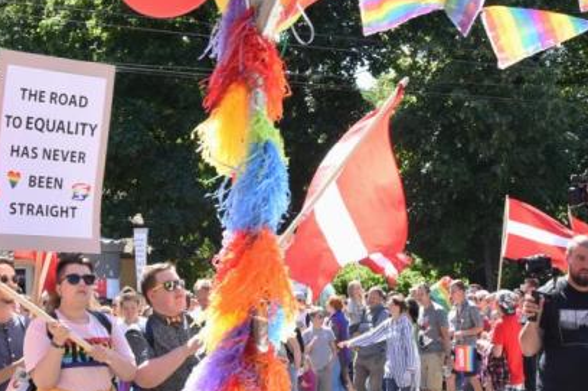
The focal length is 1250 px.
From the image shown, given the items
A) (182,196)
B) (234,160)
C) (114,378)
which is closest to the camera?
(234,160)

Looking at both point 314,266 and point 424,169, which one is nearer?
point 314,266

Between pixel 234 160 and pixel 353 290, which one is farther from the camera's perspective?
pixel 353 290

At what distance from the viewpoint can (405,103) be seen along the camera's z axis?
3188 centimetres

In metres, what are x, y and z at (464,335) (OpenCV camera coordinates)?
(2.42, 1.98, 17.75)

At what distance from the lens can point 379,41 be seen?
34.3 m

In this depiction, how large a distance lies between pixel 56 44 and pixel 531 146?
42.0 feet

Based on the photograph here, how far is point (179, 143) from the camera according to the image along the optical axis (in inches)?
1265

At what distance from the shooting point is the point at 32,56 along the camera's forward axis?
8.19 meters

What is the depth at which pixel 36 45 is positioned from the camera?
112 feet

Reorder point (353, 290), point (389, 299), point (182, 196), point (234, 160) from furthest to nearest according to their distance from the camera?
point (182, 196)
point (353, 290)
point (389, 299)
point (234, 160)

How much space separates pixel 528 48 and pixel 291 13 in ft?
6.40

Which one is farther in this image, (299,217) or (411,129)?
(411,129)

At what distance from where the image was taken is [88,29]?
3354cm

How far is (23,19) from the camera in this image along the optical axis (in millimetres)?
35135

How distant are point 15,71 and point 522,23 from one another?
10.7 ft

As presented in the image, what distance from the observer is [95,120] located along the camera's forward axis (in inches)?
339

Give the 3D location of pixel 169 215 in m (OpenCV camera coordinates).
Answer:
(-3.07, 0.50, 30.84)

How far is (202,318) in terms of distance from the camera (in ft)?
21.6

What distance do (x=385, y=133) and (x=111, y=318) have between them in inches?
78.7

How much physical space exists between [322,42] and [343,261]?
26.9m

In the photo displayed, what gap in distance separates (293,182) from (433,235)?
4731 millimetres

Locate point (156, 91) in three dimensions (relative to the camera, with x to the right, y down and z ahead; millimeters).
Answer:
(-3627, -2734, 33023)
